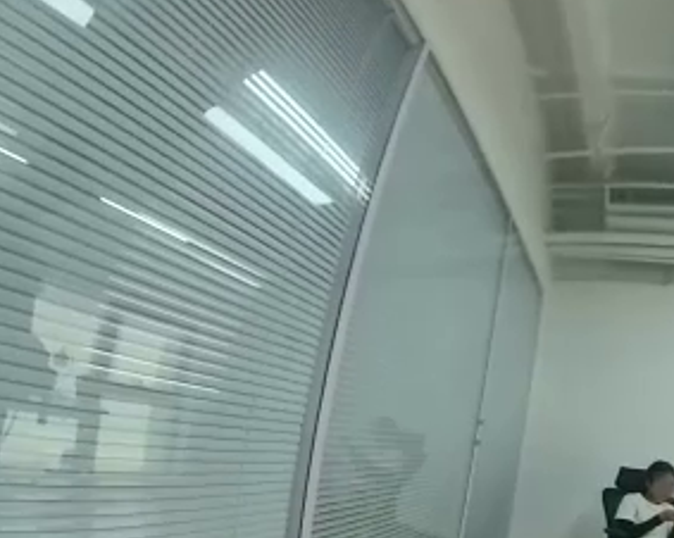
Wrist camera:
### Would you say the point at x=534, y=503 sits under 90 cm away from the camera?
Nope

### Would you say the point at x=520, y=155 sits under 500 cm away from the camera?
Yep

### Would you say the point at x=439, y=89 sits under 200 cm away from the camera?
Yep

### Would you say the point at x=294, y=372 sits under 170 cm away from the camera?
Yep

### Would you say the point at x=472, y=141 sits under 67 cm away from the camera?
Nope

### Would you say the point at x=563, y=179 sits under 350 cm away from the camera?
Yep

